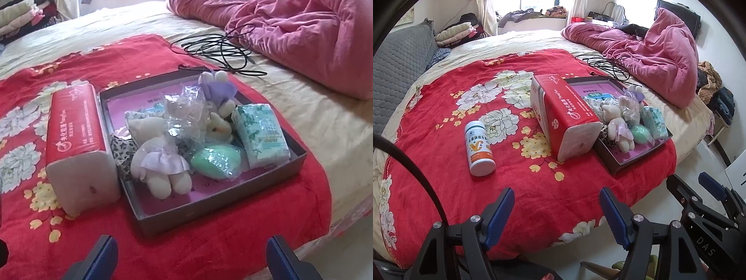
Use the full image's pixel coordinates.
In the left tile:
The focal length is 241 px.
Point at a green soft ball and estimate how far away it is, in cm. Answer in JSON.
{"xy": [219, 160], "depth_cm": 27.3}
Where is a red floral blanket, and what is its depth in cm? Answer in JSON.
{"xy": [16, 126], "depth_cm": 42.3}
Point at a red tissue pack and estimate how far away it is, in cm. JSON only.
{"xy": [80, 145], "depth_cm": 23.4}
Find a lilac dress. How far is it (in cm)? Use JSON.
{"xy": [162, 164], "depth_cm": 25.0}
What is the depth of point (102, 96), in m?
0.419
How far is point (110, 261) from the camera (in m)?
0.106
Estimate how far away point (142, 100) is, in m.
0.434
